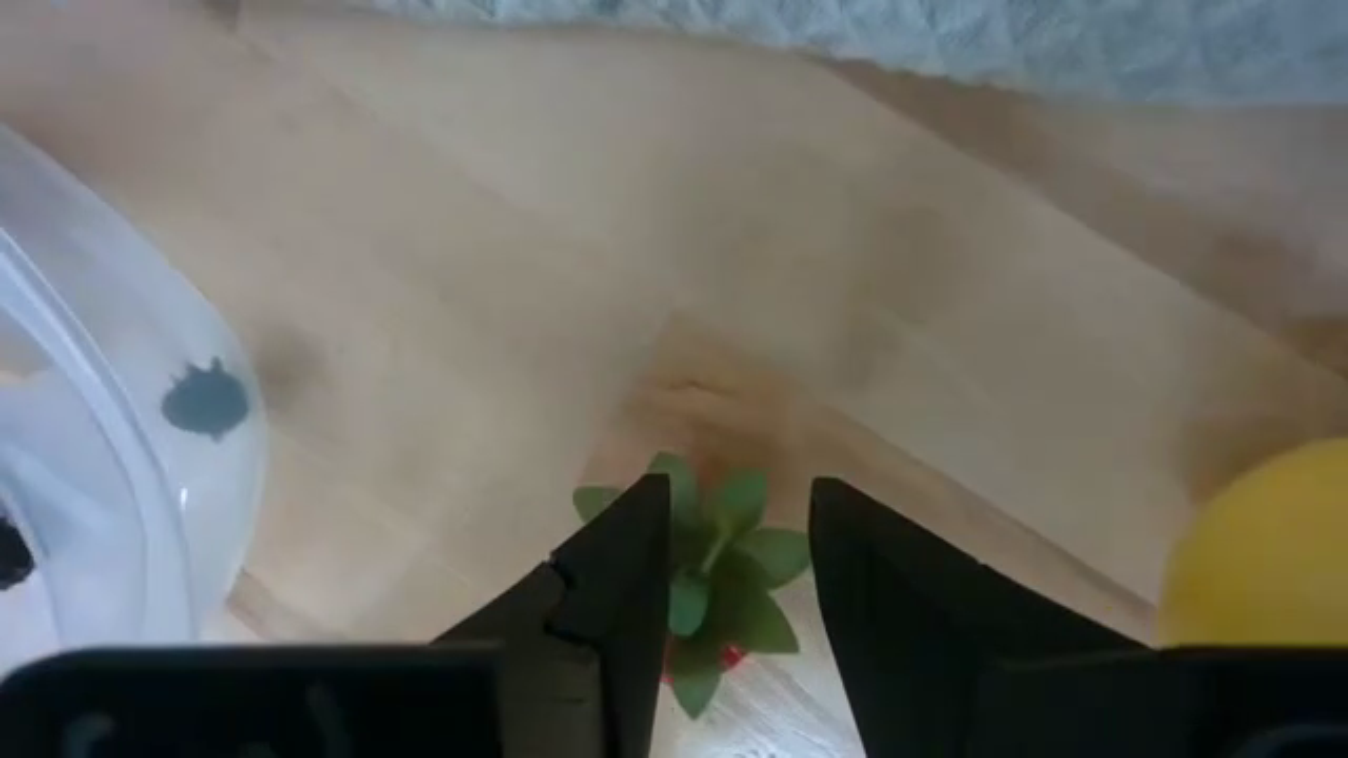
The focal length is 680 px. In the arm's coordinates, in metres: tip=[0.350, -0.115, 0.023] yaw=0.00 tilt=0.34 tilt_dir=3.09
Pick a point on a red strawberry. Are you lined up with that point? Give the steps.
Red strawberry: at (708, 580)
Going straight down, the gripper lands at: (766, 462)
Offset right in the image ≈ -0.004 m
Offset up in the image ≈ -0.014 m
Image right, in the arm's axes = (cos(yaw), sin(yaw)) = (cos(0.00), sin(0.00)) = (1.000, 0.000)
Image up, in the arm's axes = (-sin(yaw), cos(yaw)) = (0.000, 1.000)
Move = offset right * image right + offset up * image up = -0.004 * (1.000, 0.000) + (-0.014) * (0.000, 1.000) = (-0.004, -0.014) m
New position = tip + move = (0.350, -0.115) + (-0.004, -0.014) = (0.346, -0.129) m
Length of the move = sqrt((-0.004)^2 + (-0.014)^2) = 0.015 m
Lined up (within 0.02 m)? 0.015 < 0.02, so yes
